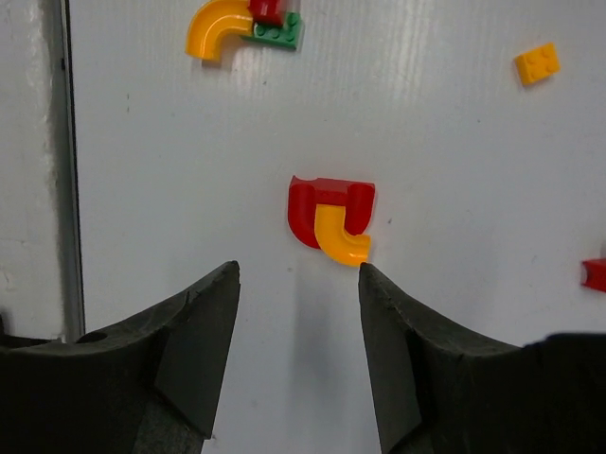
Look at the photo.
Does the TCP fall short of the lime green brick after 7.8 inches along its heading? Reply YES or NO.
NO.
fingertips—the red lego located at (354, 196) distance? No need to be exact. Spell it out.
Three inches.
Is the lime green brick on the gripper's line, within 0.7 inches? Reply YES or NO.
NO.
